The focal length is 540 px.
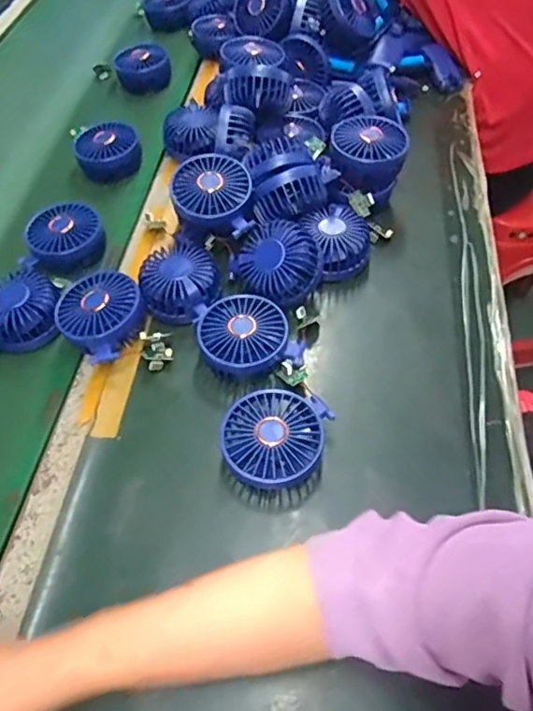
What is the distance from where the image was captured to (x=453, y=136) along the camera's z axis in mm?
741

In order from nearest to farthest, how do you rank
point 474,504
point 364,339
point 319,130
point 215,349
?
point 474,504
point 215,349
point 364,339
point 319,130

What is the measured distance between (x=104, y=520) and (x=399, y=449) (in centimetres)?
27.1

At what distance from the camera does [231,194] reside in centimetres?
58.1

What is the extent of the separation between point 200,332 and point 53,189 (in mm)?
380

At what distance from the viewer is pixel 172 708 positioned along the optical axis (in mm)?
380

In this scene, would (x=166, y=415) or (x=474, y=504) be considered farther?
(x=166, y=415)

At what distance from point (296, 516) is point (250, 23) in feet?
2.342

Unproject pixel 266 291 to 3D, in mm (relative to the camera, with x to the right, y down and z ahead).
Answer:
(0, -67, 563)

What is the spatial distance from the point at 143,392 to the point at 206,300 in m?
0.113

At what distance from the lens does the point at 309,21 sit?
30.30 inches

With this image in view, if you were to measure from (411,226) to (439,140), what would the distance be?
174 mm

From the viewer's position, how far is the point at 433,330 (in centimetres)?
56.5

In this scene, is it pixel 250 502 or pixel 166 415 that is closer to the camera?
pixel 250 502

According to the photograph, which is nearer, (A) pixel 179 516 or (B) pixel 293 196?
(A) pixel 179 516

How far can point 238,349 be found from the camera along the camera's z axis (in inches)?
20.37

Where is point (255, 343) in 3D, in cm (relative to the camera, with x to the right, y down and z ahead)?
(-1.0, -1.1, 52.1)

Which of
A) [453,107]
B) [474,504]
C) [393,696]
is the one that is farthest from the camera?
[453,107]

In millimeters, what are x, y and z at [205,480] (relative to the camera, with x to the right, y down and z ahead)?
(-55, 112, 485)

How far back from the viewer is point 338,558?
13.97 inches

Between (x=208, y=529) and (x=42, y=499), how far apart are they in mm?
149

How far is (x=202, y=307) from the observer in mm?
560

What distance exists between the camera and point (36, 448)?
517 millimetres
